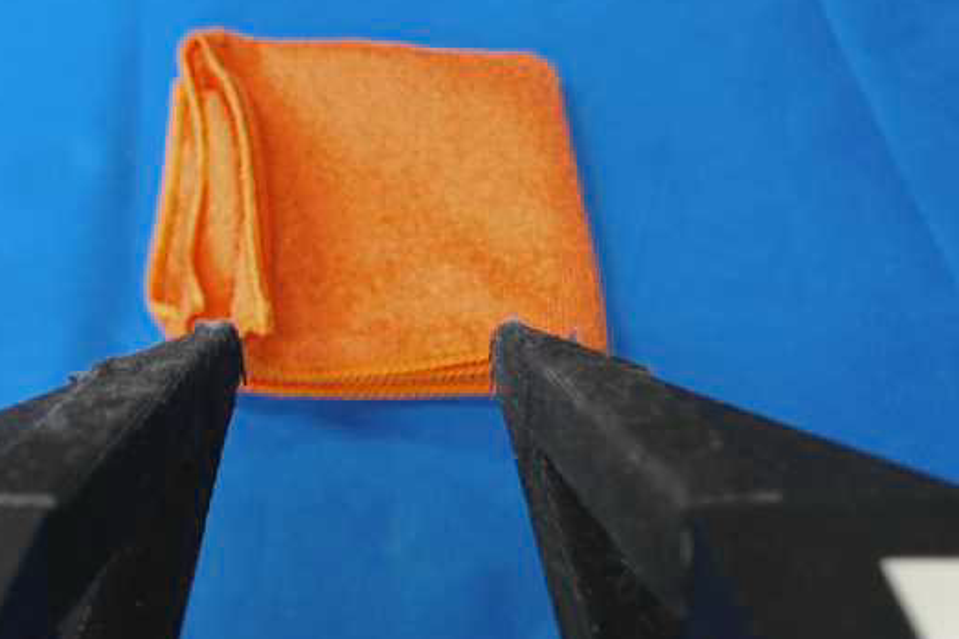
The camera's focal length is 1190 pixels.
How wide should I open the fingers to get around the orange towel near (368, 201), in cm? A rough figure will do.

around 14 centimetres

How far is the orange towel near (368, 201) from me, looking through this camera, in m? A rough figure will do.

around 0.41 metres

